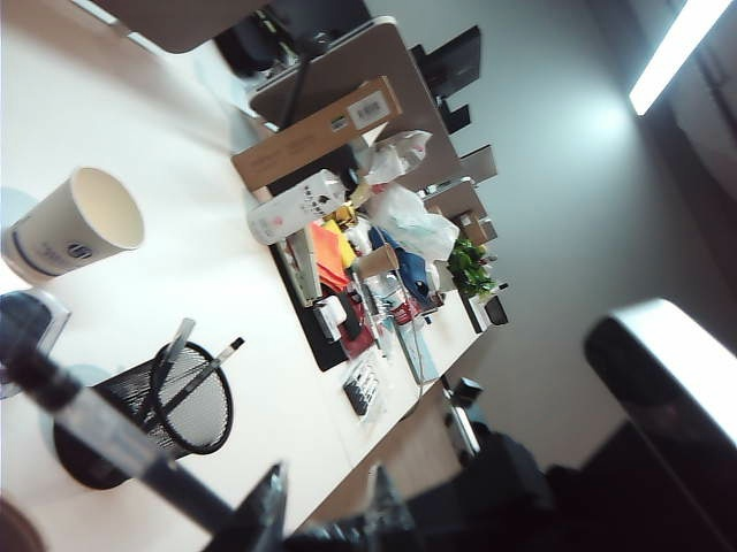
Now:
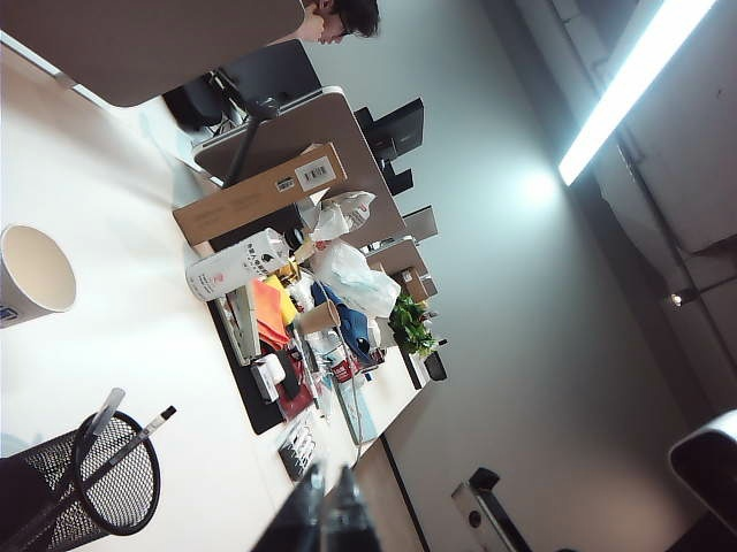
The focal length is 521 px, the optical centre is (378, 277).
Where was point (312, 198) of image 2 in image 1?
[366, 138]
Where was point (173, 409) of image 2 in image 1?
[241, 341]
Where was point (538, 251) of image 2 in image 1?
[606, 188]
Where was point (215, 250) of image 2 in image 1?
[273, 194]
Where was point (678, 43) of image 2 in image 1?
out of view
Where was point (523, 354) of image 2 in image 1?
[588, 297]
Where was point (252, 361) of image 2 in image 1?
[314, 302]
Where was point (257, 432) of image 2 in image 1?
[322, 369]
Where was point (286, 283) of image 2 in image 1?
[343, 228]
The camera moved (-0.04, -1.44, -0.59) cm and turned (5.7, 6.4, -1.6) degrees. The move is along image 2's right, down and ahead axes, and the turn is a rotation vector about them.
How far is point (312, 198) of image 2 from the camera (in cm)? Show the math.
In image 1: (366, 138)
Lens distortion: small
Without the rotation = (366, 138) rotated by (-5.7, -6.4, 1.6) degrees = (311, 190)
Disparity in y = 190 - 198 = -8 px, too small to triangulate
Depth ≈ 117.0 cm
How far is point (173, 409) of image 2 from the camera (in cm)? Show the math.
In image 1: (241, 341)
Lens distortion: small
Without the rotation = (241, 341) rotated by (-5.7, -6.4, 1.6) degrees = (171, 393)
Disparity in y = 393 - 409 = -16 px
Pixels from centre = 393 - 277 = 116 px
Depth = (focal length · move down - pixels from centre · move ahead) / disparity = (521 · (-1.44) - 116 · (-0.59)) / (-16) = (-750.24 - (-68.44)) / (-16) = -681.8 / (-16) = 42.6 cm
